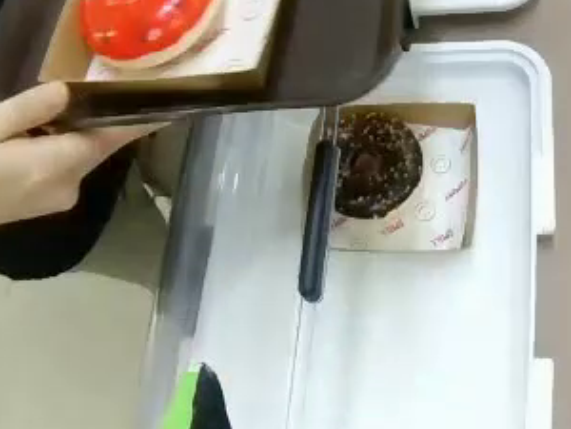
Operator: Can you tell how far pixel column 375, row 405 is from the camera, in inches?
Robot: 20.5 in
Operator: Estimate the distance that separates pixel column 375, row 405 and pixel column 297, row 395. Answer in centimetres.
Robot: 6.4 cm
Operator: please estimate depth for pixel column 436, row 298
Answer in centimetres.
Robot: 53.6 cm
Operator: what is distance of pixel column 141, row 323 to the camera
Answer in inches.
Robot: 62.8 in
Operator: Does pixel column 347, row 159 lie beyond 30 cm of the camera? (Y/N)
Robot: Y
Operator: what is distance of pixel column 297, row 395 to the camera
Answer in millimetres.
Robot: 542 mm
